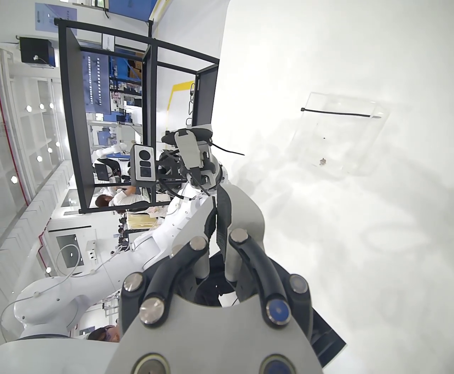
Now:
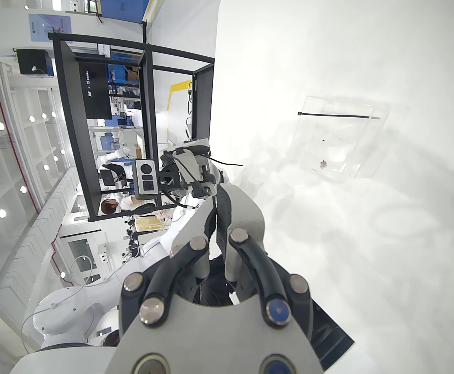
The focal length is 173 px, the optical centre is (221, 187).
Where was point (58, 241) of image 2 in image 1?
[46, 235]
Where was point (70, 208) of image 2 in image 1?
[60, 201]
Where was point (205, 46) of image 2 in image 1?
[211, 47]
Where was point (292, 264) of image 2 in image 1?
[287, 263]
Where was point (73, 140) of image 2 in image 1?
[70, 132]
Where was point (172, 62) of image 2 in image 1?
[177, 60]
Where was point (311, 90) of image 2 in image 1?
[314, 88]
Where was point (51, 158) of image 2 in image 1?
[46, 150]
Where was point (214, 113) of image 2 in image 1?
[215, 111]
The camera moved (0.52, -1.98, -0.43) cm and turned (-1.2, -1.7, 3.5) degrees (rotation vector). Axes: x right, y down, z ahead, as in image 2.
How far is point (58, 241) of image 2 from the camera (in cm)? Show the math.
Match in image 1: (46, 235)
Lens distortion: too large to triangulate
Estimated depth: about 399.7 cm
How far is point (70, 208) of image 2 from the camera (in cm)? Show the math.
Match in image 1: (60, 201)
Lens distortion: too large to triangulate
Estimated depth: about 441.4 cm
